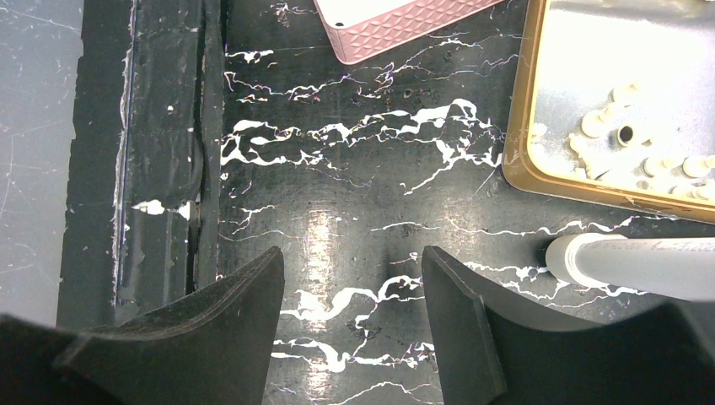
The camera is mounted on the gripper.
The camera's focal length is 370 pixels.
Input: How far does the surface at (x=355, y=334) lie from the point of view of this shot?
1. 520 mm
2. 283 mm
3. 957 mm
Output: 2
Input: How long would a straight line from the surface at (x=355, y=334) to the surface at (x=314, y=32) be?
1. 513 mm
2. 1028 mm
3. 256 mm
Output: 3
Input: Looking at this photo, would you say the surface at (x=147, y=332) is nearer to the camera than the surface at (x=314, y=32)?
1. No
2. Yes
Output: 2
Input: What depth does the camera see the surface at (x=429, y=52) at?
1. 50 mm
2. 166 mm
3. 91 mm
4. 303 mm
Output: 4
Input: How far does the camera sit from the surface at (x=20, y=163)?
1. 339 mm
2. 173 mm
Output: 1
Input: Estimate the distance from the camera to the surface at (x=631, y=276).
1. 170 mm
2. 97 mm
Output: 1
